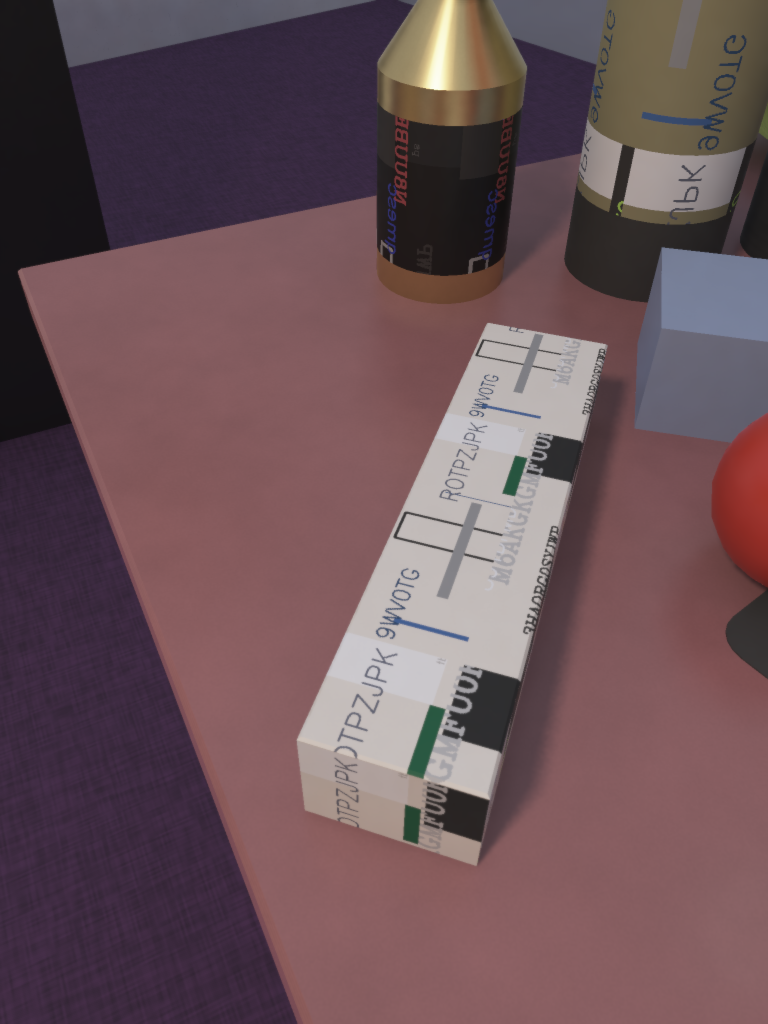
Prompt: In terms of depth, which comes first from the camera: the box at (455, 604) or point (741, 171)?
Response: The box at (455, 604)

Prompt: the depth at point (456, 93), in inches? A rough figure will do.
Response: ~14 in

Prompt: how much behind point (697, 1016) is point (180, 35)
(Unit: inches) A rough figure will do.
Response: ~120 in

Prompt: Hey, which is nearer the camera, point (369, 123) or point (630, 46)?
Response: Point (630, 46)

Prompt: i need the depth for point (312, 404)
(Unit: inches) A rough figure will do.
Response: ~14 in

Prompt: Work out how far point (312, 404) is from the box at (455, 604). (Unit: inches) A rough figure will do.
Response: ~6 in

